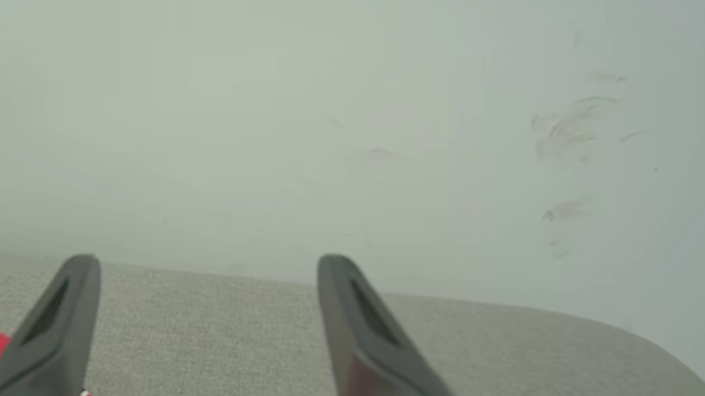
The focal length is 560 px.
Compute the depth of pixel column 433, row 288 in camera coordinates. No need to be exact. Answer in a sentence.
Pixel column 433, row 288 appears at a camera distance of 685mm.
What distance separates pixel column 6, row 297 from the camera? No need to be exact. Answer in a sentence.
From the lens, pixel column 6, row 297 is about 345mm away.
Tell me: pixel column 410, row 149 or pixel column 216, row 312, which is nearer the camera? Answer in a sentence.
Between pixel column 410, row 149 and pixel column 216, row 312, the lens is nearest to pixel column 216, row 312.
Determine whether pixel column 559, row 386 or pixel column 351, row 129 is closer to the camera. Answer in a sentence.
From the camera's viewpoint, the closer of pixel column 559, row 386 and pixel column 351, row 129 is pixel column 559, row 386.
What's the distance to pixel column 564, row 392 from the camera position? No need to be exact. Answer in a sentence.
The camera sees pixel column 564, row 392 at a depth of 380mm.
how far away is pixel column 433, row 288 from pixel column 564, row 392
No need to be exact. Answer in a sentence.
The segment joining pixel column 564, row 392 and pixel column 433, row 288 has a length of 309mm.
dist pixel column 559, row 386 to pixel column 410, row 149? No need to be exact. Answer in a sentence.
As the crow flies, pixel column 559, row 386 to pixel column 410, row 149 is 305mm.
